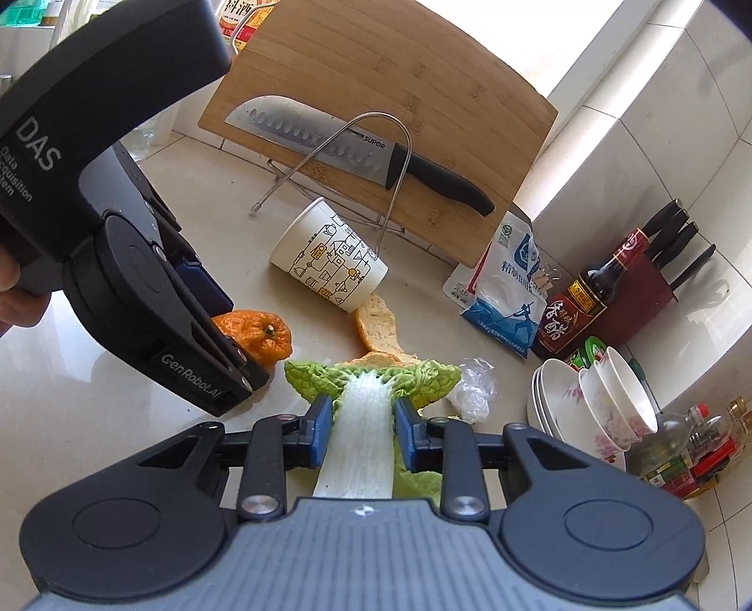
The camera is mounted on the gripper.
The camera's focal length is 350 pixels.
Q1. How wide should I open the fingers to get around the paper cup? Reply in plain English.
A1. The paper cup is approximately 5.9 centimeters in width.

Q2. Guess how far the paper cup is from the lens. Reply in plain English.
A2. The depth of the paper cup is 26.5 centimeters.

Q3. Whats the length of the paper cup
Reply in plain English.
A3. Taking its longest dimension, the paper cup measures about 8.4 centimeters.

